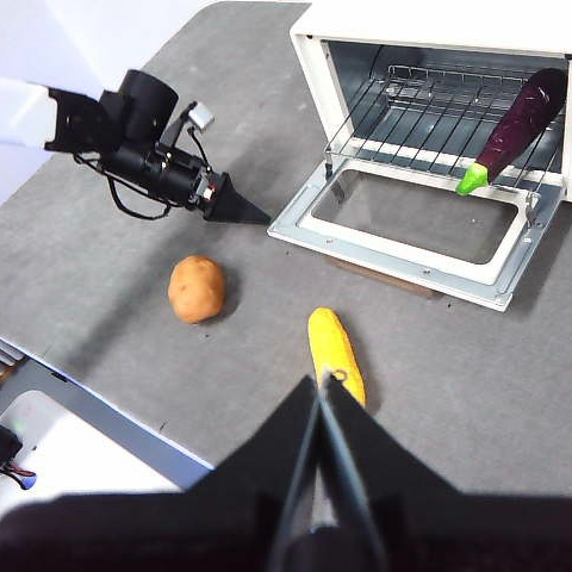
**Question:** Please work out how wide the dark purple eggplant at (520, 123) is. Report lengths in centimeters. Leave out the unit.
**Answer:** 3.6

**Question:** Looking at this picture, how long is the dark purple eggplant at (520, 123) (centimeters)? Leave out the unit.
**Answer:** 13.9

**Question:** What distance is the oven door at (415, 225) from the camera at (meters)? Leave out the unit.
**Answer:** 0.637

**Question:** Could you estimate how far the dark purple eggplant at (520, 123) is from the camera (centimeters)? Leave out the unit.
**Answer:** 51.9

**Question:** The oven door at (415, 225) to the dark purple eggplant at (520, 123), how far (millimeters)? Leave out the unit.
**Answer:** 166

